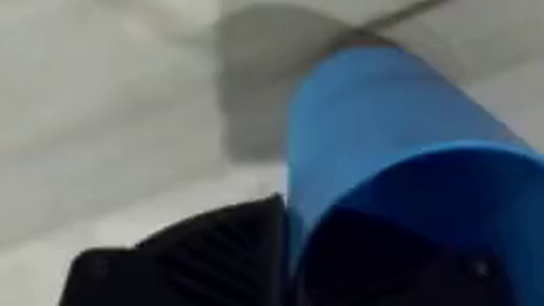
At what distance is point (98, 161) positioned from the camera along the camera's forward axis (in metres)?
0.284

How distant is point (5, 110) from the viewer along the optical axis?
275mm

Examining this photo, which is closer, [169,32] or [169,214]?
[169,32]

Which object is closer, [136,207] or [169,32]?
[169,32]

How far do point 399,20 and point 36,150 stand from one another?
5.43 inches

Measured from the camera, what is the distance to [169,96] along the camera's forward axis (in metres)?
0.274

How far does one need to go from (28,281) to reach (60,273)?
0.54 inches

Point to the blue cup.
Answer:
(441, 174)

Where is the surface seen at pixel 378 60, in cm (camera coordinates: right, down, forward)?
(3.1, -2.7, 22.5)

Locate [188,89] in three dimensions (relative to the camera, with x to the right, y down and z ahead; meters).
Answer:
(-0.029, -0.022, 0.273)

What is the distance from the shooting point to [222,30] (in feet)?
0.866

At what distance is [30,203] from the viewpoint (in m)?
0.291

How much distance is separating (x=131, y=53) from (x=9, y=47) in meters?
0.042

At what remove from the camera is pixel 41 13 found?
0.260 m

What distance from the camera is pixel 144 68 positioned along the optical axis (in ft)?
0.882

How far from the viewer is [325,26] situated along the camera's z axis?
264mm

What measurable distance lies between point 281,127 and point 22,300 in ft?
0.418
